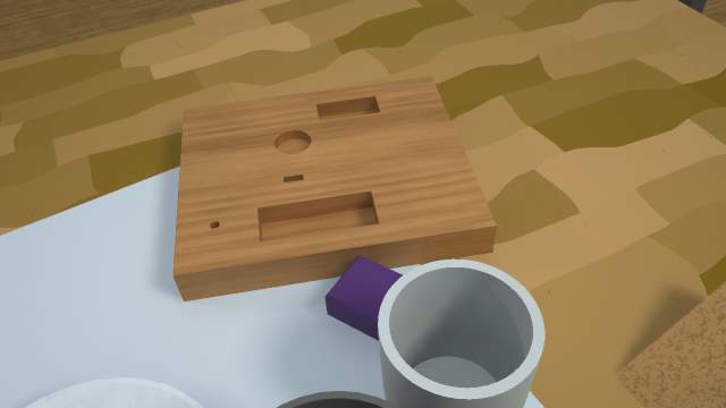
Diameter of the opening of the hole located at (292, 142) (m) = 0.026
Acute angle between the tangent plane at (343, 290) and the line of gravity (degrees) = 90
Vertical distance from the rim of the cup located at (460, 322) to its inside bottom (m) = 0.073
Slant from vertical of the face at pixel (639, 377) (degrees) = 69
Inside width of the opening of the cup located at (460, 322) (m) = 0.061
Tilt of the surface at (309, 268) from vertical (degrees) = 0
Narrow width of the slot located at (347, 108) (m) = 0.021
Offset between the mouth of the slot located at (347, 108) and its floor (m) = 0.012
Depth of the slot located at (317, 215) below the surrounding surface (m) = 0.015
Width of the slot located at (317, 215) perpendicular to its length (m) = 0.030
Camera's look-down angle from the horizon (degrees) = 45
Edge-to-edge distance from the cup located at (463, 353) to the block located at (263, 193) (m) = 0.064
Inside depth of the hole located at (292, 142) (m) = 0.008
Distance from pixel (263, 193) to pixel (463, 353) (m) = 0.165
